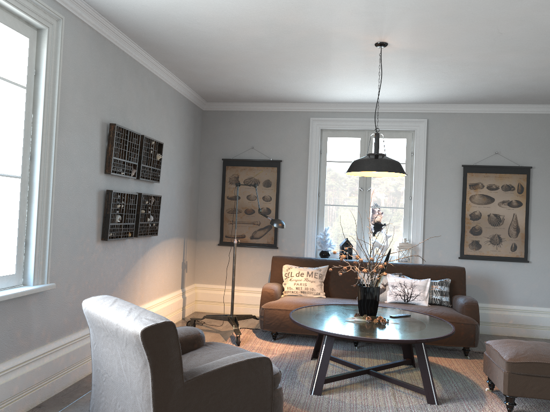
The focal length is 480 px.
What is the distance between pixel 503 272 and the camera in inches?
223

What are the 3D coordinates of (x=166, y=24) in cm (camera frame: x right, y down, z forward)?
(-84, -139, 370)

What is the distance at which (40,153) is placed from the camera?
9.99 feet

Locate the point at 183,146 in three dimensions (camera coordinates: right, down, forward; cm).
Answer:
(-108, -68, 567)

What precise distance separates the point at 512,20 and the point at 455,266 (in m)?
2.76

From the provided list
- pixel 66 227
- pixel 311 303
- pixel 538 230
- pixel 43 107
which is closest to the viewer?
pixel 43 107

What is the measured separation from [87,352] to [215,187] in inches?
119

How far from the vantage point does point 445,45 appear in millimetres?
3873

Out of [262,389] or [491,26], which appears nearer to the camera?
[262,389]

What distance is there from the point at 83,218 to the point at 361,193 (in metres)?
3.51

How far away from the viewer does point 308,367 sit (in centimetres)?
401

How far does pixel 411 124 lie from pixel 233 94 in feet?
7.24

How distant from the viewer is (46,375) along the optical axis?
3.16 metres

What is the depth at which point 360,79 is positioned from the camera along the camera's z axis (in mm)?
4906

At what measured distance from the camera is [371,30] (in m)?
3.64

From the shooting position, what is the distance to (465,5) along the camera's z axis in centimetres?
315

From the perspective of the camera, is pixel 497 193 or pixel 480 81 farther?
pixel 497 193

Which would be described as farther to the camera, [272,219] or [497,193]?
[497,193]

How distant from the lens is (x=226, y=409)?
7.71 ft

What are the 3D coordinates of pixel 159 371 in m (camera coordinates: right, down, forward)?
(-0.51, 0.75, 2.12)

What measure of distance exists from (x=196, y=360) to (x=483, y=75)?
3.75 m

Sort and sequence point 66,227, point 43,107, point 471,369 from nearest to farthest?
point 43,107
point 66,227
point 471,369

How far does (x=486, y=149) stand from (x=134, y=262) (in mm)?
4258
